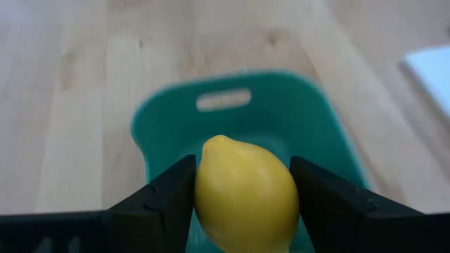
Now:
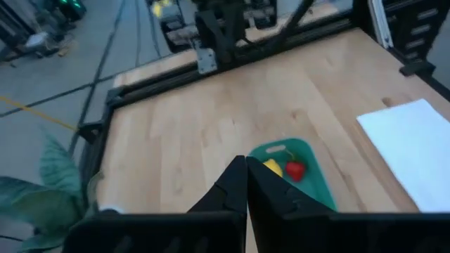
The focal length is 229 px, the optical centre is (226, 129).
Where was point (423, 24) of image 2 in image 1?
out of view
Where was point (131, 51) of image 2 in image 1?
out of view
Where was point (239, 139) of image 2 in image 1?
[147, 79]
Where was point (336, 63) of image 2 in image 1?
out of view
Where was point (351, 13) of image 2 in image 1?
out of view
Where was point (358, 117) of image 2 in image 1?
[408, 57]
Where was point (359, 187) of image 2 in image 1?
hidden
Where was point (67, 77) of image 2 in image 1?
out of view
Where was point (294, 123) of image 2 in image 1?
[273, 55]
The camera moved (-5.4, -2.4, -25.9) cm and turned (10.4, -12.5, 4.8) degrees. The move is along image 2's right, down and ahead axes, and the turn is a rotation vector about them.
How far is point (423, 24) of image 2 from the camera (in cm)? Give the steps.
In image 1: out of view, so can't triangulate
Depth by eye ≈ 61.4 cm
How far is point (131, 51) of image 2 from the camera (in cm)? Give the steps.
In image 1: out of view, so can't triangulate
Depth by eye ≈ 267.1 cm
